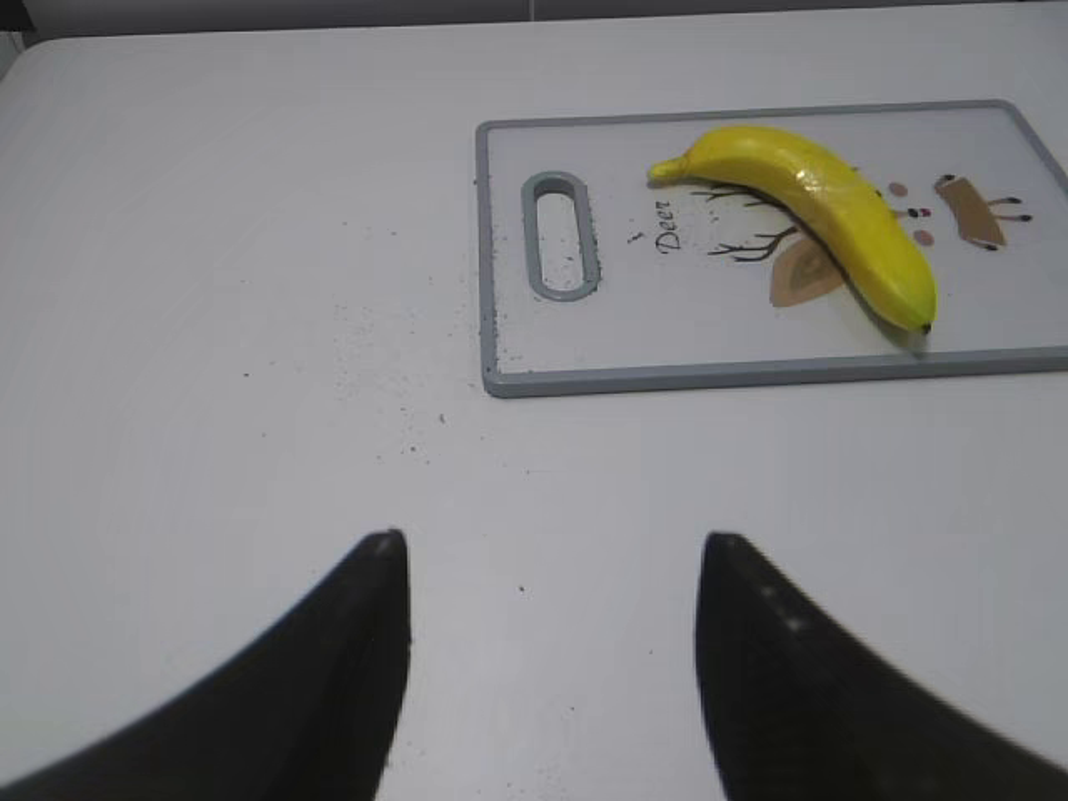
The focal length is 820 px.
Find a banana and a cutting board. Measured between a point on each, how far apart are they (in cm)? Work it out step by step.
Banana: pixel (825, 192), depth ~ 44.9 cm
Cutting board: pixel (624, 284), depth ~ 45.6 cm
Gap in the image plane ~ 11.9 cm
Depth gap = 45.6 - 44.9 = 0.7 cm
Distance = sqrt(gap in the image plane**2 + depth gap**2) = sqrt(11.9**2 + 0.7**2) = 11.9 cm
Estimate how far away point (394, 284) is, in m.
0.469
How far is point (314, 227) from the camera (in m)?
0.503
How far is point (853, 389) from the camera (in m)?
0.412
